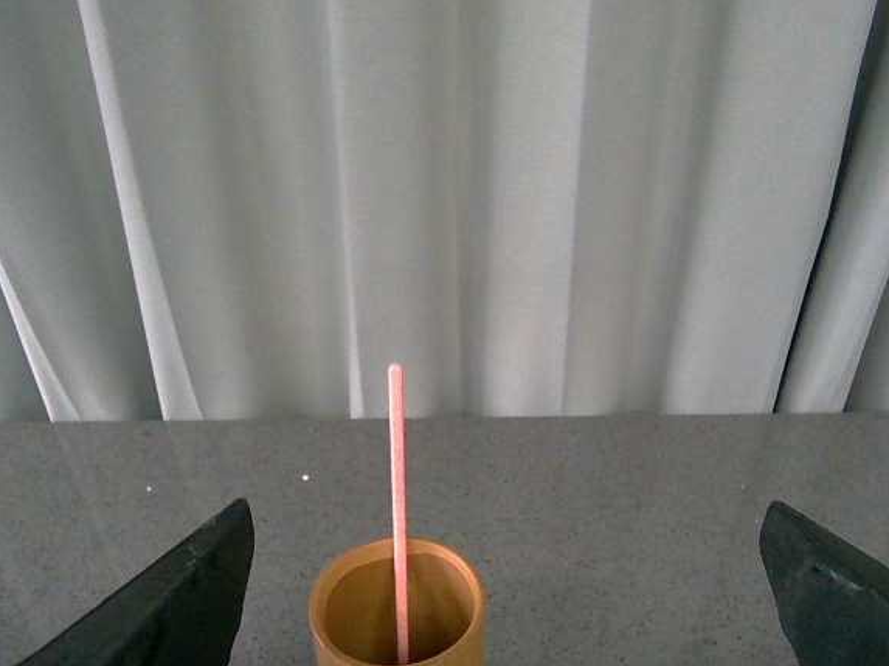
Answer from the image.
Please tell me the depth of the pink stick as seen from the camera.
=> 31.1cm
